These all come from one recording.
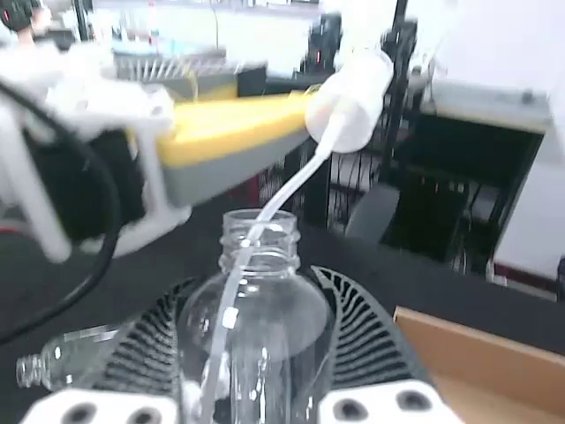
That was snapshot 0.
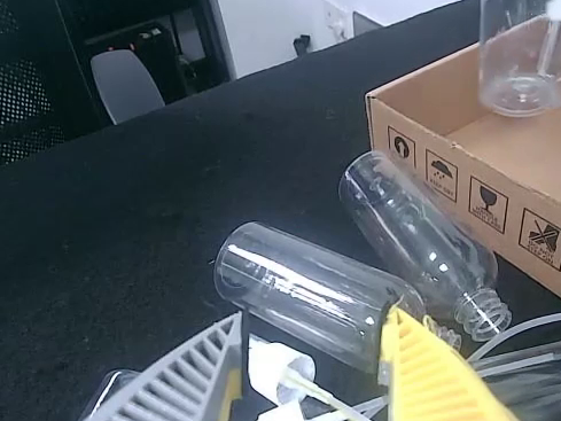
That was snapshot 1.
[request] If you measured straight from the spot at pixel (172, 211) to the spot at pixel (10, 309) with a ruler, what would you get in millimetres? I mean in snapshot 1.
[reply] 119 mm
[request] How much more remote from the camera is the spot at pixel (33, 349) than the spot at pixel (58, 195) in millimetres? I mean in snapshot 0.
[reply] 263 mm
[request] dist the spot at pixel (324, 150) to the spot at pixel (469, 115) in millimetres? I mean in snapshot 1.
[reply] 112 mm
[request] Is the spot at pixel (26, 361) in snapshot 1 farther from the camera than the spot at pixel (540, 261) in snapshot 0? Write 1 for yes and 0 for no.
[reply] 0
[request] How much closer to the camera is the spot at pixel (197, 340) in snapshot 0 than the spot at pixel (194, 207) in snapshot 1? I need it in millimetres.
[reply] 274 mm
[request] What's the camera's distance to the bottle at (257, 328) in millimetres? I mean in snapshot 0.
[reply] 101 mm
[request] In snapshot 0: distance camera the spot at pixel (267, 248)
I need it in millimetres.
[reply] 108 mm
